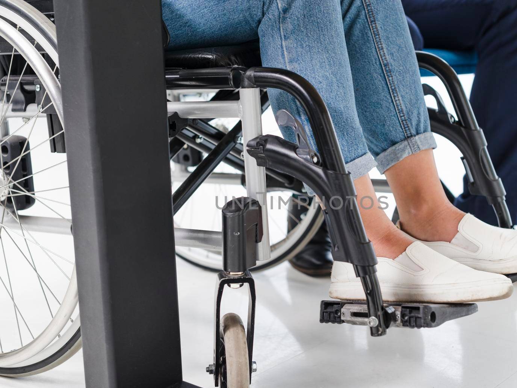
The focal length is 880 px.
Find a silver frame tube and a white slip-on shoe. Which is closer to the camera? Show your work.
Silver frame tube: at (65, 229), depth ≈ 136.8 cm
White slip-on shoe: at (421, 279), depth ≈ 113.5 cm
Comparison: 113.5 < 136.8
Closer to the camera: white slip-on shoe
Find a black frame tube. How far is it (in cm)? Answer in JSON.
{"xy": [203, 170], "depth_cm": 131.2}
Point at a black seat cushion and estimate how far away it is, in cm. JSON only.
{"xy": [215, 56], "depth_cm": 116.9}
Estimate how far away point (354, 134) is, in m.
1.138
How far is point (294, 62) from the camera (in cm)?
111.5
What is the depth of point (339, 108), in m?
1.126
